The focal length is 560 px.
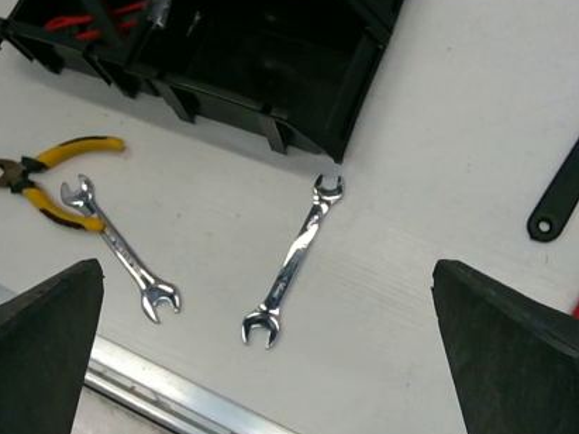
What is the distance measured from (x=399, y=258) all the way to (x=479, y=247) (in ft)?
0.198

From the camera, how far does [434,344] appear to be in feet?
1.343

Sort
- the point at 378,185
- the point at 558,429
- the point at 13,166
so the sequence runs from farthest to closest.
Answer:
1. the point at 13,166
2. the point at 378,185
3. the point at 558,429

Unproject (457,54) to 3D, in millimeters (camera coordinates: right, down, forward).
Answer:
(142, -138, 468)

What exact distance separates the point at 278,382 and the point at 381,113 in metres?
0.230

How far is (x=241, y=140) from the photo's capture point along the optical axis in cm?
47.1

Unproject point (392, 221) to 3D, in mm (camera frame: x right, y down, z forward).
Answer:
(80, 4, 437)

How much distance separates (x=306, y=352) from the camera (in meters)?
0.419

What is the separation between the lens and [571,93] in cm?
44.6

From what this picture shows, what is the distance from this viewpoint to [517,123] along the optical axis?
445mm

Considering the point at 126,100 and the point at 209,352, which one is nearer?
the point at 209,352

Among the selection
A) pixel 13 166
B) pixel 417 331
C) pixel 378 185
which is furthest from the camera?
pixel 13 166

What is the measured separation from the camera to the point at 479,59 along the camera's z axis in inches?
18.26

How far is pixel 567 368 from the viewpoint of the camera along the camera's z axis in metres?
0.084

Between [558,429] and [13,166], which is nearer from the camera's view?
[558,429]

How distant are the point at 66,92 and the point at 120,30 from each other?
9.0cm

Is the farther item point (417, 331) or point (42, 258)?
point (42, 258)

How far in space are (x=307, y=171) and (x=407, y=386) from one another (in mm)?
181

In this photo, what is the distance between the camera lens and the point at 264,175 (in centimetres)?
46.0

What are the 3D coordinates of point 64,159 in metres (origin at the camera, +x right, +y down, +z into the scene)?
(-0.201, -0.051, 0.485)

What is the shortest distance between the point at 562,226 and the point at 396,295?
132 millimetres

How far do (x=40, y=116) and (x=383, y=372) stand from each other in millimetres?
375

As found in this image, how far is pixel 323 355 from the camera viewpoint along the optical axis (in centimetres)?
41.7
